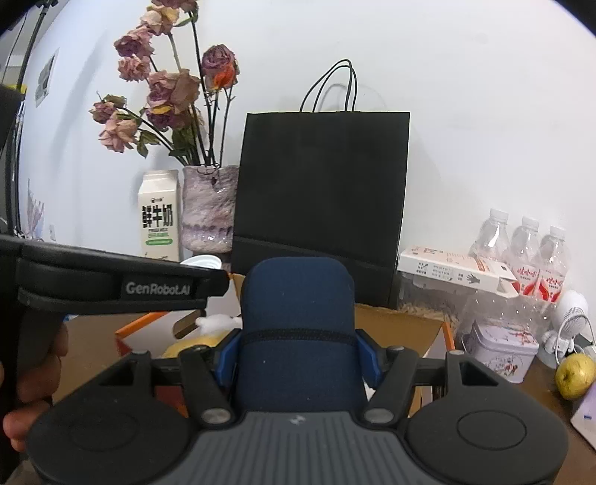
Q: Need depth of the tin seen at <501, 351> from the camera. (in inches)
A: 11.3 in
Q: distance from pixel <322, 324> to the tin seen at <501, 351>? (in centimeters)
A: 32.8 cm
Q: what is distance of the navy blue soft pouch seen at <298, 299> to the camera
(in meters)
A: 0.117 m
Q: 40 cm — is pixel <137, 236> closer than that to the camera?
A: No
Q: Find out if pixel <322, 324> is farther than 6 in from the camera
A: No
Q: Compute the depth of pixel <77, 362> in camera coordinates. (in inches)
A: 10.6 in
